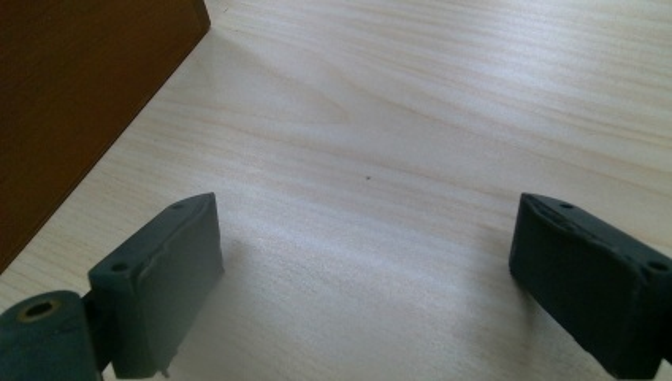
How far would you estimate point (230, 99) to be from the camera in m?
0.155

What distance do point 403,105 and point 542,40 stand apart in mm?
84

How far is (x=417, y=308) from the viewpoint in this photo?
0.366 ft

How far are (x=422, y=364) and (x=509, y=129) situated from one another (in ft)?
0.328

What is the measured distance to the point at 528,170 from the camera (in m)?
0.135

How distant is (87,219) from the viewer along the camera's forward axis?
0.128m

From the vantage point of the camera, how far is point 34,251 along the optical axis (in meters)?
0.123

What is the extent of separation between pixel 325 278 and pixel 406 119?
76 mm

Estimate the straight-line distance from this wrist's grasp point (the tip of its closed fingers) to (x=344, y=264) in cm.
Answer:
2.1

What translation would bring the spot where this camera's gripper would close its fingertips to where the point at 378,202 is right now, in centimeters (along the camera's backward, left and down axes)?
(-1.7, -0.7, -0.2)

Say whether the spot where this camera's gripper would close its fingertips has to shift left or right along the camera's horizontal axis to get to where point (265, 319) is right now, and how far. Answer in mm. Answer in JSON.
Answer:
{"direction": "left", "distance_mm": 31}

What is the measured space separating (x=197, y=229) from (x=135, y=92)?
0.100 meters

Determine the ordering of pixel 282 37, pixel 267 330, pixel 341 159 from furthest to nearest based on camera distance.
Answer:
1. pixel 282 37
2. pixel 341 159
3. pixel 267 330

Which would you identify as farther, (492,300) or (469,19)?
(469,19)

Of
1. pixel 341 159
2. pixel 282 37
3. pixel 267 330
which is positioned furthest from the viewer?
pixel 282 37

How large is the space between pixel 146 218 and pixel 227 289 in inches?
1.71

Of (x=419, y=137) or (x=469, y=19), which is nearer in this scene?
(x=419, y=137)

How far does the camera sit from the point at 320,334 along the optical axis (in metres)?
0.108

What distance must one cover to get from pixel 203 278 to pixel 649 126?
0.181 metres

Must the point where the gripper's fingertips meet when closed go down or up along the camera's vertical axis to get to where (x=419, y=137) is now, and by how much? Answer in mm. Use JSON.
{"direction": "up", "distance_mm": 28}

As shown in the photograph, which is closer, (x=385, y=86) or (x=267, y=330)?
(x=267, y=330)

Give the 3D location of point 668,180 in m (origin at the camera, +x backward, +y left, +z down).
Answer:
(-0.131, -0.127, -0.004)

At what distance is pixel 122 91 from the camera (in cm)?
14.3

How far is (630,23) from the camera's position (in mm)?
175

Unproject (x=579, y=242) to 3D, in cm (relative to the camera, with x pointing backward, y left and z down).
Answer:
(-7.2, -5.1, 1.1)

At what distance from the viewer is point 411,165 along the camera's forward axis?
0.137 m

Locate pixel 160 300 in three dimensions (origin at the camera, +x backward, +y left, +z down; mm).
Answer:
(-67, 34, 21)
